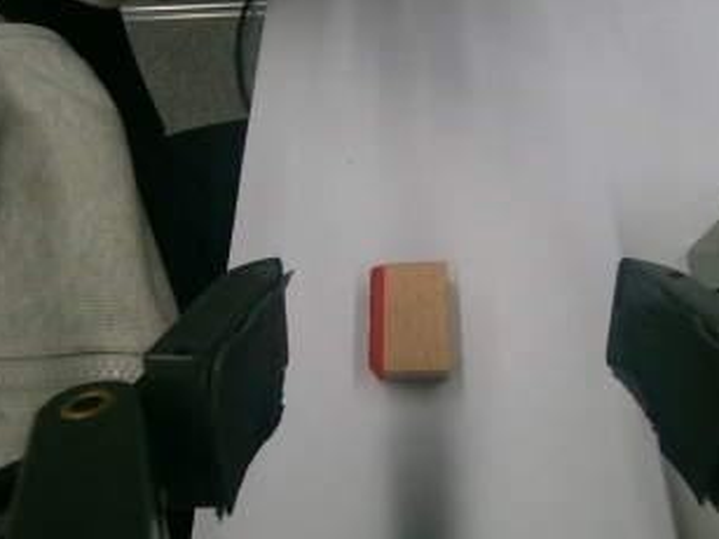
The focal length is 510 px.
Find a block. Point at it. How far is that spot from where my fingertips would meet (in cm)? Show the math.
Where the fingertips would meet: at (446, 287), depth ≈ 11.2 cm
Block: at (408, 287), depth ≈ 16.2 cm
Ahead = object depth - fingertip depth = 16.2 - 11.2 = 5.0 cm
Right of the fingertips ≈ -0.8 cm
Down from the fingertips ≈ 0.3 cm
Straight-line distance = sqrt(ahead^2 + right^2 + down^2) = sqrt(5.0^2 + (-0.8)^2 + 0.3^2) = 5.1 cm
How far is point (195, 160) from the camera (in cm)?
31.5
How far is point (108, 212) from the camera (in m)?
0.203
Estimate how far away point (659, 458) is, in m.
0.153
